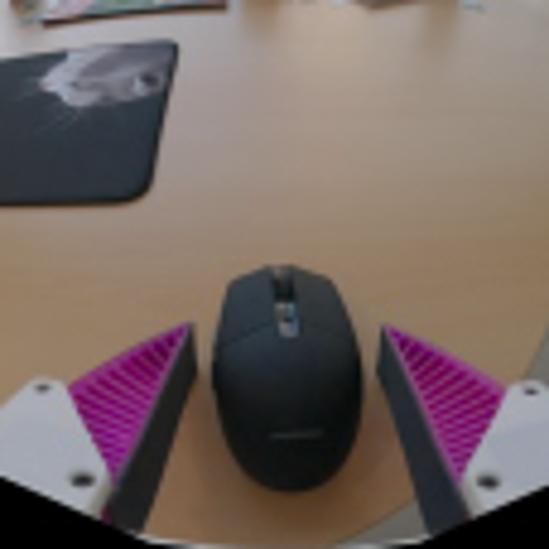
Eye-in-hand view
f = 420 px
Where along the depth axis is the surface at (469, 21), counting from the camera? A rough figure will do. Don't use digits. Four hundred ninety-two millimetres.
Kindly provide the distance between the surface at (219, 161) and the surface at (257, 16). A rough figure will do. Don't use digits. Two hundred eighty-seven millimetres.
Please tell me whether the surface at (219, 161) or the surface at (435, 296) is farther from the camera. The surface at (219, 161).
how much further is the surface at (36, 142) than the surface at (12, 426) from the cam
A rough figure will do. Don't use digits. Two hundred ten millimetres.
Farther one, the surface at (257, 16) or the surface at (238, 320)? The surface at (257, 16).
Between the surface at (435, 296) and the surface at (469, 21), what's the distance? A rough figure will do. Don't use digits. Five hundred one millimetres.
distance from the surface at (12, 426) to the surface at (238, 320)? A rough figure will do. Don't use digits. One hundred sixteen millimetres.
